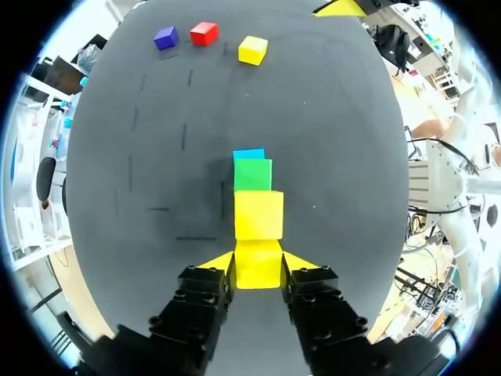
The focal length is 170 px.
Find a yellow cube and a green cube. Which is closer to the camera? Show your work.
Yellow cube: pixel (258, 207), depth ≈ 10.1 cm
Green cube: pixel (253, 172), depth ≈ 13.0 cm
Comparison: 10.1 < 13.0
Closer: yellow cube
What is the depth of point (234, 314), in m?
0.194
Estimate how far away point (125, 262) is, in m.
0.175
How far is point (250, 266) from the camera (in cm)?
10.1
